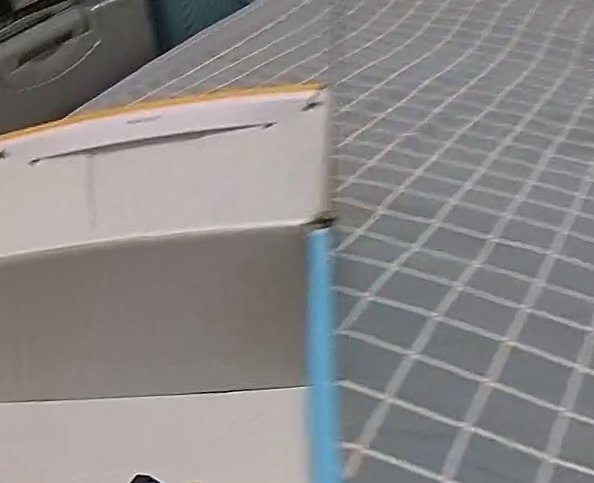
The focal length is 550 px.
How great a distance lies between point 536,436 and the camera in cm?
27.5

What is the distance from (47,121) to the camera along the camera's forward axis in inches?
32.48

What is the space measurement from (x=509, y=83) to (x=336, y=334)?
1.668 ft

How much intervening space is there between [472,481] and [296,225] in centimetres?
16.1

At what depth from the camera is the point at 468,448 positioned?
27.6cm

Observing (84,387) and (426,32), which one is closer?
(84,387)

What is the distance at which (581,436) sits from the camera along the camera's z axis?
0.270m

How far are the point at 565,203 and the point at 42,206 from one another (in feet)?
1.616

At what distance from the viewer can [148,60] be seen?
38.30 inches

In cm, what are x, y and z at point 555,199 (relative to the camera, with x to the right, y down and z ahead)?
(23.6, -4.5, 47.3)

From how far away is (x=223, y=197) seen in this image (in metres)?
0.485

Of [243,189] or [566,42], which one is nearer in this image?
[243,189]

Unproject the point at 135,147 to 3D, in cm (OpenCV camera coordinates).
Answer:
(-15.0, -8.8, 49.1)

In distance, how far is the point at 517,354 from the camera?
12.83 inches

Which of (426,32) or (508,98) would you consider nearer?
(508,98)

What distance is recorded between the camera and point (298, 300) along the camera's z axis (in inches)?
11.03

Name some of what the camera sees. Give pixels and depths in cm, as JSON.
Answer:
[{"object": "open white box", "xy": [81, 321], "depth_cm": 29.3}]

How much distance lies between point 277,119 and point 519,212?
8.97 inches
